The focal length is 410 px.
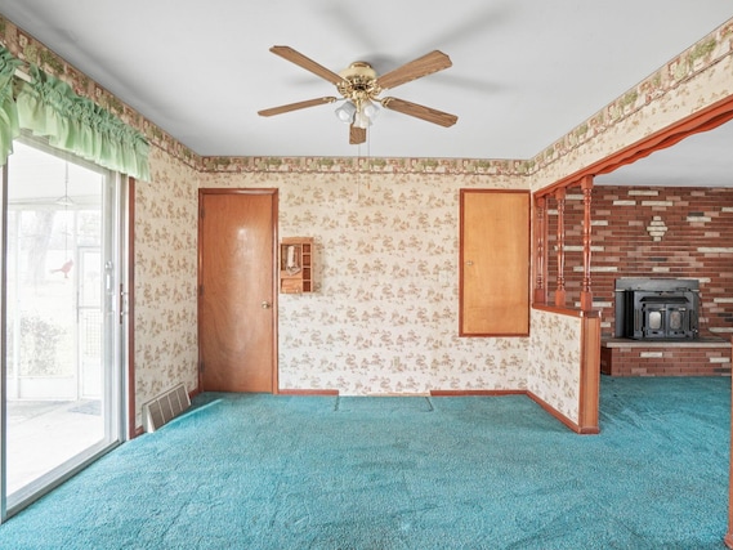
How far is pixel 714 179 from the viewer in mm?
4549

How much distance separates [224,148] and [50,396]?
7.86 ft

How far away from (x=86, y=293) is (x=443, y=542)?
8.53ft

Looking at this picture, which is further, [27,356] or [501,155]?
[501,155]

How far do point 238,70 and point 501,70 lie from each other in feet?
4.92

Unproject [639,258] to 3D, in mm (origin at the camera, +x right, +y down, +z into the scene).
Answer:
(3280, -200, 4845)

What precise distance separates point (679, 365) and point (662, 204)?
1.90 metres

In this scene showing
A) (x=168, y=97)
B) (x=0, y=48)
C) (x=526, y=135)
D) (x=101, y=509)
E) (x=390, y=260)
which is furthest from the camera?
(x=390, y=260)

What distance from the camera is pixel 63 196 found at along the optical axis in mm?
2484

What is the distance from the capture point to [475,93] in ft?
8.52

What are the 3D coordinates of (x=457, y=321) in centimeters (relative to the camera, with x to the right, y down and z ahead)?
(91, 46, 405)

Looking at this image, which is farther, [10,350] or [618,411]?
[618,411]

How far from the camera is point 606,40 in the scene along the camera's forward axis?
200 cm

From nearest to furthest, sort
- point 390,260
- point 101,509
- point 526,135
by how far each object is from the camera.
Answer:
1. point 101,509
2. point 526,135
3. point 390,260

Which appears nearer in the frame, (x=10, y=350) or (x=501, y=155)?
(x=10, y=350)

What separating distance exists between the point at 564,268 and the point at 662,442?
7.49 ft

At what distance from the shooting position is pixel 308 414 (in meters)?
3.50

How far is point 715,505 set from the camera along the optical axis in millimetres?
2121

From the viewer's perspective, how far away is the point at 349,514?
2.06m

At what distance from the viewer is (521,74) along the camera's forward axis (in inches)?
92.4

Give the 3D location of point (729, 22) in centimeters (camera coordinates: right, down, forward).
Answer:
(165, -115, 183)

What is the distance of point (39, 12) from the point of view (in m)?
1.87

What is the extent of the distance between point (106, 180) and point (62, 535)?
2.09 m
